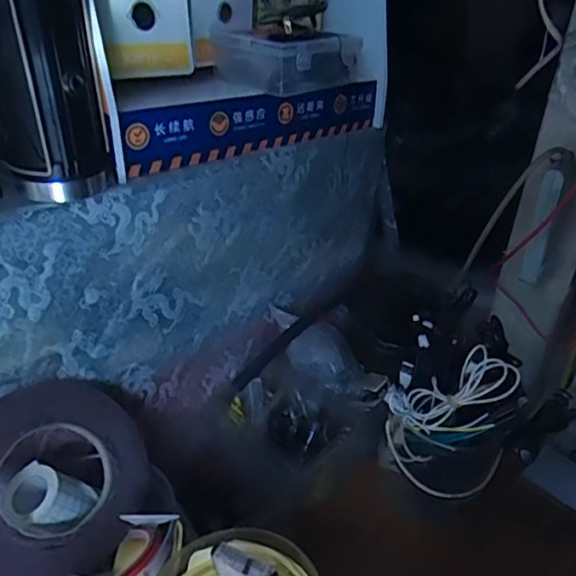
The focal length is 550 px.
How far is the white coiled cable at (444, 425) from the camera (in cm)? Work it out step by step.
Edges: (473, 345), (473, 496)
True span ≈ 14.6 cm
Span in the image = 496 - 345 = 151 px
Depth = focal length · true span / span in the image = 550 · 14.6 / 151 = 53.2 cm
